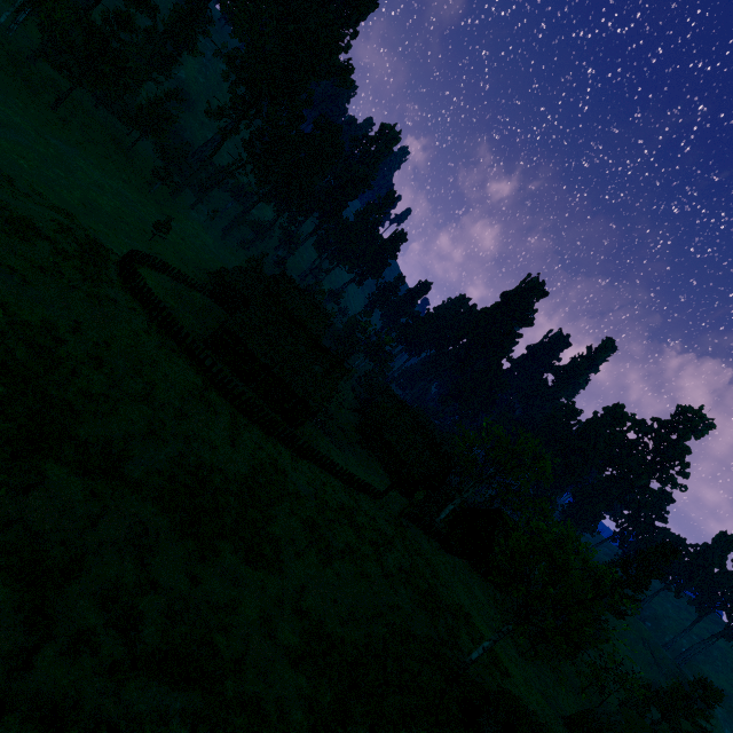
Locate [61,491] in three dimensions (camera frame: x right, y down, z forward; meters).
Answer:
(-9.88, 4.06, 11.86)

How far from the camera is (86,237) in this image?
25.5 meters

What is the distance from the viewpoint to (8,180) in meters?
24.6

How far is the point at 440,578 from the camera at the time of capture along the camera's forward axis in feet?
110

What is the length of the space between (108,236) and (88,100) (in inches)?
1582

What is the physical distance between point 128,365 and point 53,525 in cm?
909

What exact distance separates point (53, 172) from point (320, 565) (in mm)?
40143

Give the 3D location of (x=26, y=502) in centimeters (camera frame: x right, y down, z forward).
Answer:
(-998, 399, 1077)

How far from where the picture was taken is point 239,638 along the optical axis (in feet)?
42.7

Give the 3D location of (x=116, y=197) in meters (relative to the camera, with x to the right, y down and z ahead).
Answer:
(-28.36, -19.14, 41.53)

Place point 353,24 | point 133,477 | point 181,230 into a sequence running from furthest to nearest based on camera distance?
1. point 353,24
2. point 181,230
3. point 133,477

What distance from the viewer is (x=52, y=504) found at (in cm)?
1131

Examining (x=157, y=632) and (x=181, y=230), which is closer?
(x=157, y=632)

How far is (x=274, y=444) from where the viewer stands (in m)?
26.4

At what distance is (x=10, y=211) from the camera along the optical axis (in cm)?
1994

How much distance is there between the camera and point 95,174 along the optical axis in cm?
4116

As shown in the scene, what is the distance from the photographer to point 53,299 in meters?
17.4

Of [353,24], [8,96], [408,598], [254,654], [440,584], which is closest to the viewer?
[254,654]

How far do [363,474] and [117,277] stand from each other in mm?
31150

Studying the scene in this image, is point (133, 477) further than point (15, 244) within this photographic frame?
No

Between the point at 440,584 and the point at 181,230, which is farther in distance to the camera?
the point at 181,230

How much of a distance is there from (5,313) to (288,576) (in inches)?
662

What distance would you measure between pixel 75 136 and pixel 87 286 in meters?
37.9
